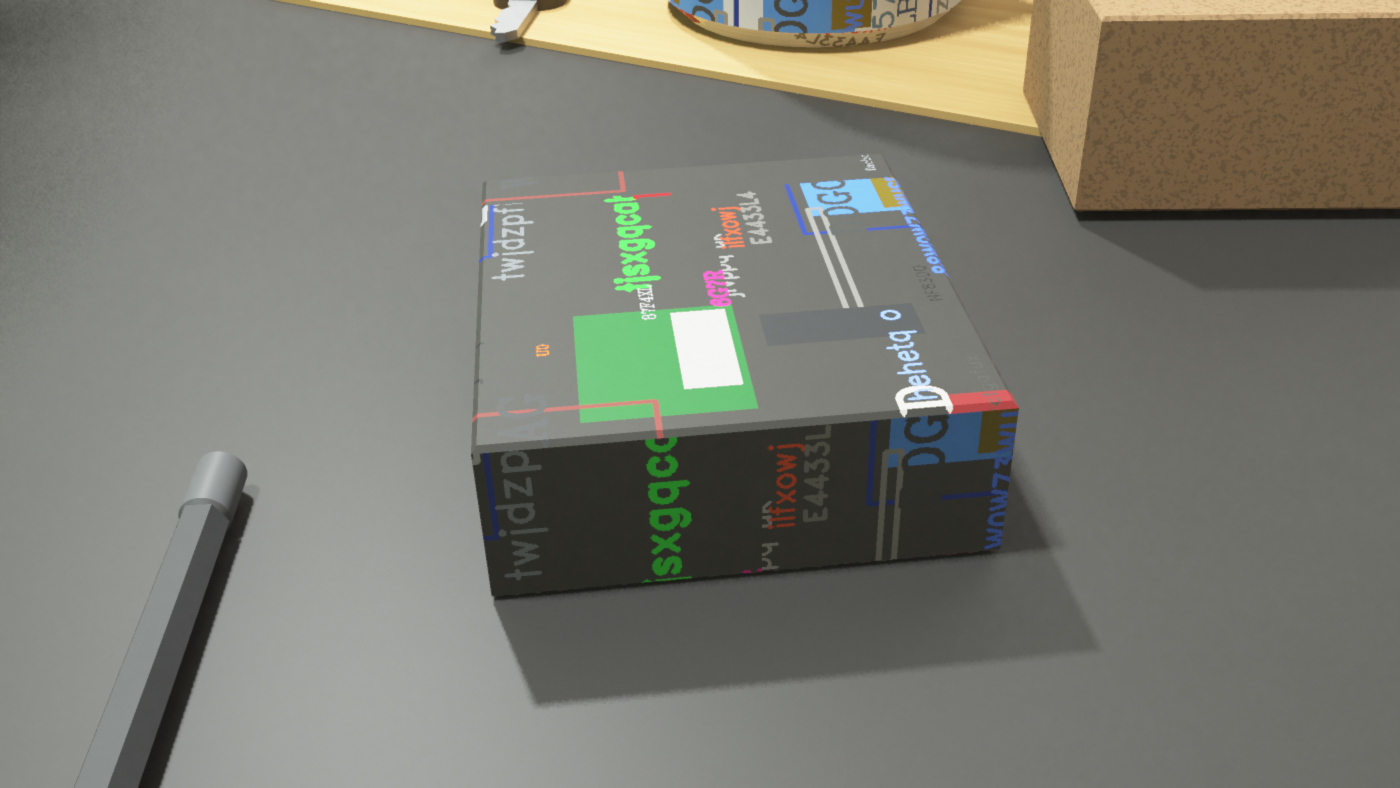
Guess how far the point at (1027,108) is from the lens.
a. 0.190 m
b. 0.108 m
c. 0.333 m
d. 0.062 m
=> c.
What's the range from the camera to the point at (1049,69)?
a. 0.151 m
b. 0.073 m
c. 0.310 m
=> c.
Which is closest to the camera between the box at (725,378) and the point at (1041,21)?
a. the point at (1041,21)
b. the box at (725,378)
=> b.
